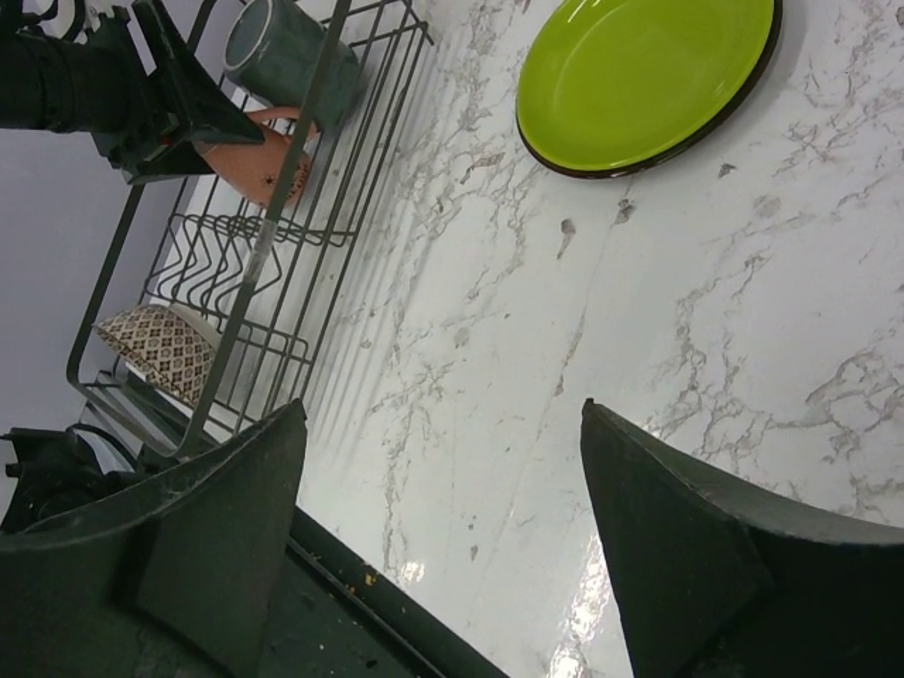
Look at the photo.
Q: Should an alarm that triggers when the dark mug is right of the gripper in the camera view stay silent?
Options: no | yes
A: yes
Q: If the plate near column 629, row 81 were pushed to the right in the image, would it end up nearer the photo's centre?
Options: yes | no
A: no
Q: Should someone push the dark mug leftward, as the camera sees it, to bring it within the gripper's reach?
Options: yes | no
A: no
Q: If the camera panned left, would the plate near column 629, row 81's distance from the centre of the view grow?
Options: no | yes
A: yes
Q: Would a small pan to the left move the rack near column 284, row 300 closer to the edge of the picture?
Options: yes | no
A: no
